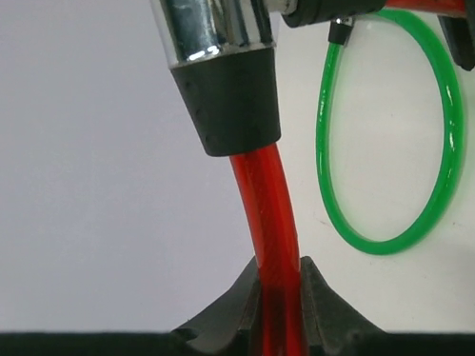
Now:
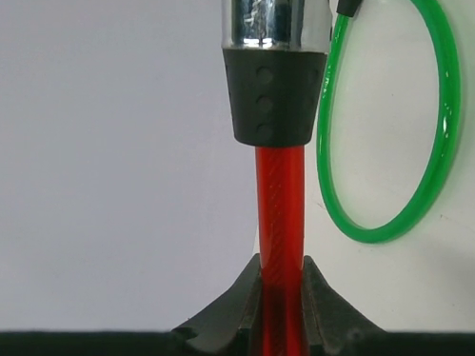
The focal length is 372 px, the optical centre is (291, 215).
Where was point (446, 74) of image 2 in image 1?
[449, 95]
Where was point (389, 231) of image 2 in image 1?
[401, 242]
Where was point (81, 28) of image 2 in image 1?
[74, 64]
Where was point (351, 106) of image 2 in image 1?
[349, 126]
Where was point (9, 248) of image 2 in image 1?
[3, 291]
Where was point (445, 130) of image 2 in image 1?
[452, 145]
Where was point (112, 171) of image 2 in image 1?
[108, 204]
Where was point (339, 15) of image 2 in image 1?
[330, 44]
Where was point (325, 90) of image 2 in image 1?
[321, 114]
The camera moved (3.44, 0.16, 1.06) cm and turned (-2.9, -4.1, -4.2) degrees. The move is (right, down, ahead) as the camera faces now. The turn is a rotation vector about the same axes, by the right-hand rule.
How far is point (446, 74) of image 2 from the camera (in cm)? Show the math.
Same point in image 1: (449, 95)
Lens distortion: small
Corrected for the turn = (449, 95) rotated by (2.9, 4.1, 4.2) degrees = (494, 83)
Shift in x = 494 − 446 = 48 px
Pixels from centre = 494 − 291 = 203 px
Depth = (focal length × move right − pixels from centre × move ahead) ÷ shift = (372 × 3.44 − 203 × 1.06) ÷ 48 = (1279.68 − 215.18) ÷ 48 = 1064.5 ÷ 48 = 22.2 cm
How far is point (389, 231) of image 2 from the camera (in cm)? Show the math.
Same point in image 1: (401, 242)
Lens distortion: small
Corrected for the turn = (401, 242) rotated by (2.9, 4.1, 4.2) degrees = (429, 233)
Shift in x = 429 − 389 = 40 px
Pixels from centre = 429 − 291 = 138 px
Depth = (focal length × move right − pixels from centre × move ahead) ÷ shift = (372 × 3.44 − 138 × 1.06) ÷ 40 = (1279.68 − 146.28) ÷ 40 = 1133.4 ÷ 40 = 28.3 cm
